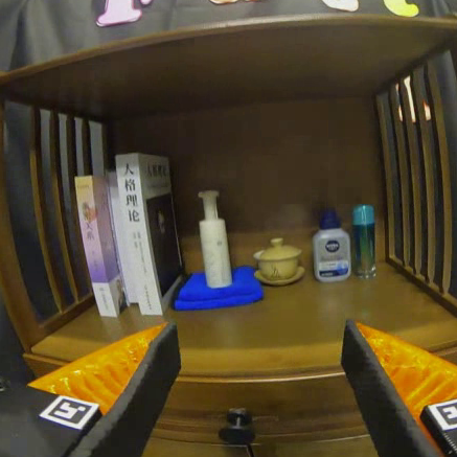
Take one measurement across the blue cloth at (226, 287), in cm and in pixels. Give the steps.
Real span ≈ 12.5 cm
Opposite edges: (177, 295), (259, 282)
Span in the image = √((259 - 177)² + (295 - 282)²) = 83 px
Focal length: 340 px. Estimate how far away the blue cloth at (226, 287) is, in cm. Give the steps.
Distance from the camera = focal length × real span / span in the image = 340 × 12.5 / 83 = 51.2 cm
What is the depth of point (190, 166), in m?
0.639
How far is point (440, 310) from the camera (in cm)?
38.1
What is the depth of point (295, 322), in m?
0.410
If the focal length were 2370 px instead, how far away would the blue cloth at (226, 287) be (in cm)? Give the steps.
Distance from the camera = focal length × real span / span in the image = 2370 × 12.5 / 83 = 356.9 cm
